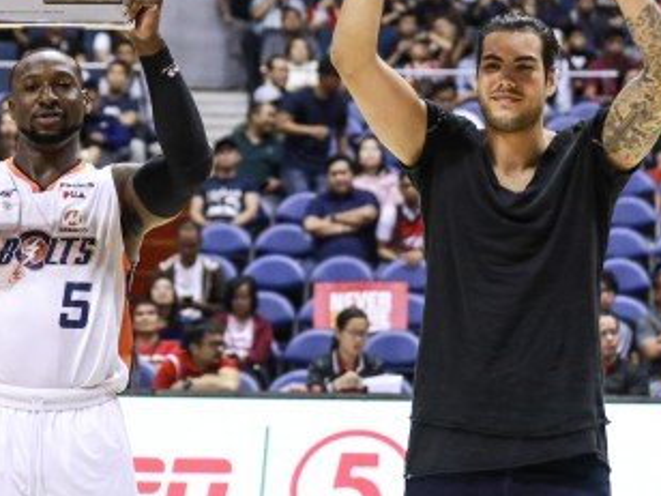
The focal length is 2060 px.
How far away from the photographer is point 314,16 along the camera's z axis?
19.7 meters

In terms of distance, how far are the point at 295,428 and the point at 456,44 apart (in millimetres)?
8084

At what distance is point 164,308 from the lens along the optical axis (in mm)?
13674

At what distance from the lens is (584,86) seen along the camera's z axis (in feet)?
62.3

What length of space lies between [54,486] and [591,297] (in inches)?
56.9

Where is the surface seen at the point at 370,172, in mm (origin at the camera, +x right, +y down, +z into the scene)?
(307, -581, 15887)

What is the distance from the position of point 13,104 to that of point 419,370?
1357 millimetres

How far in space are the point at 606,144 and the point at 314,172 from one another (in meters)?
12.1

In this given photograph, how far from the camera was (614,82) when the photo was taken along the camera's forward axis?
61.5ft

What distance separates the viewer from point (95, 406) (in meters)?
5.38

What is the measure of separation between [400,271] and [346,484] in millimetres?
3706

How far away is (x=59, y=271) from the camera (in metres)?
5.41

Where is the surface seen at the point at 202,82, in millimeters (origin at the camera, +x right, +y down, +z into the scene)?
(-1375, -1779, 22108)

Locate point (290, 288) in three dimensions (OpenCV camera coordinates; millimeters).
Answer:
(-293, 301, 15159)

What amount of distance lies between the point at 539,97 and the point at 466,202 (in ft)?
1.05

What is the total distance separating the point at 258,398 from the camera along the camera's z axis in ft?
37.0

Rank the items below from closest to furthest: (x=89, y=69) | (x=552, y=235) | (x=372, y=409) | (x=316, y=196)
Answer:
(x=552, y=235) → (x=372, y=409) → (x=316, y=196) → (x=89, y=69)

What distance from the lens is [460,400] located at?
4883 mm

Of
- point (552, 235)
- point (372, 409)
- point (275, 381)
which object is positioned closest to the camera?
point (552, 235)

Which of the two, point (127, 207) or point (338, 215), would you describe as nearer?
point (127, 207)

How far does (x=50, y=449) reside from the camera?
5254mm

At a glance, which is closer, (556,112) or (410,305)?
(410,305)

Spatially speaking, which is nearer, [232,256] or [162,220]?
[162,220]
